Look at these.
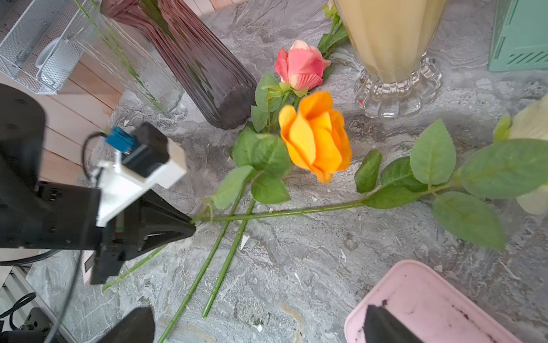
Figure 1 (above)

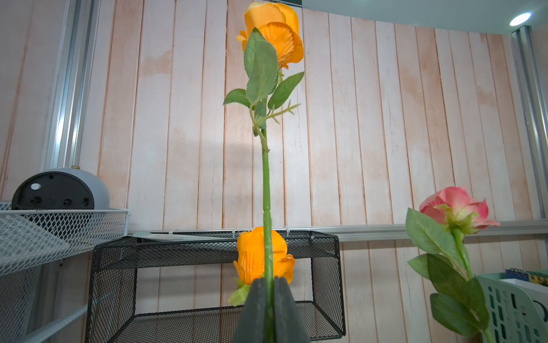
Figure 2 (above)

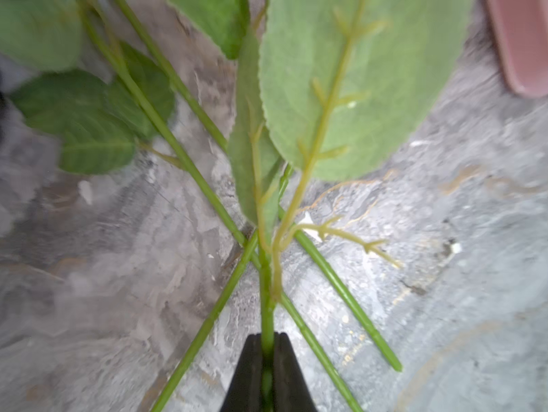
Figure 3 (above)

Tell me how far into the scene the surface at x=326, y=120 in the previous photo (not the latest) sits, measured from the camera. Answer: 0.496 m.
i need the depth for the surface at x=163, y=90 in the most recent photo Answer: 0.127 m.
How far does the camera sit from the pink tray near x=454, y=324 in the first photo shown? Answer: 0.181 m.
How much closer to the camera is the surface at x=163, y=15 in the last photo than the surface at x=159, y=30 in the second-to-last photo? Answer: 0.317 m.
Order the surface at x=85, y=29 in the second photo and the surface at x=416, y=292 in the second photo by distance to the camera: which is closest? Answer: The surface at x=85, y=29 in the second photo.
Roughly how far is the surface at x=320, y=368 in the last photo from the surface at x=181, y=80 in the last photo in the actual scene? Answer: 0.178 m.
